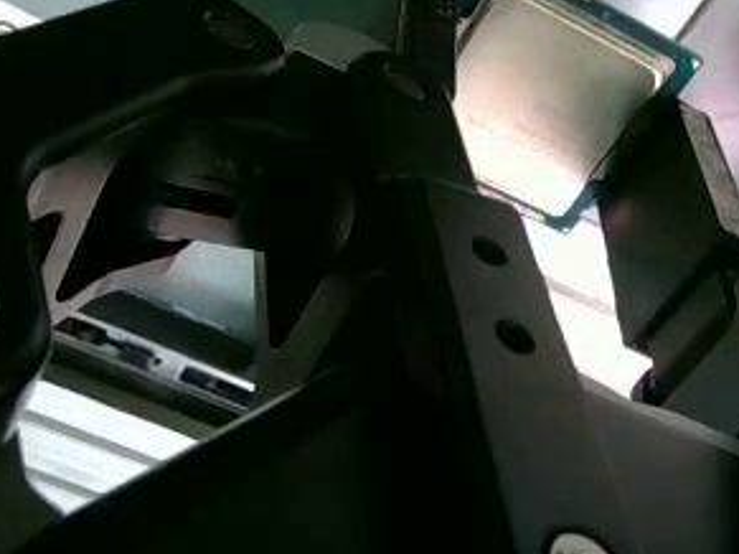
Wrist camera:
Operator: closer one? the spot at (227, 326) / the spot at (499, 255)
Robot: the spot at (499, 255)
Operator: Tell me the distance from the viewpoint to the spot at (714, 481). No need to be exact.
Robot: Estimated at 0.09 m.
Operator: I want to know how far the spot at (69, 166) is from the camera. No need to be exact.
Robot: The depth is 0.09 m.
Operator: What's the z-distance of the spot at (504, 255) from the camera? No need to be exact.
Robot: About 0.09 m from the camera.
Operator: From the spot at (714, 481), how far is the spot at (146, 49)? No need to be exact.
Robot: Estimated: 0.07 m.
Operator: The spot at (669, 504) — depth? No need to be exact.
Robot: Somewhere near 0.08 m.
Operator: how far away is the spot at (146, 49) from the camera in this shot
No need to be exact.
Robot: 0.10 m, roughly.
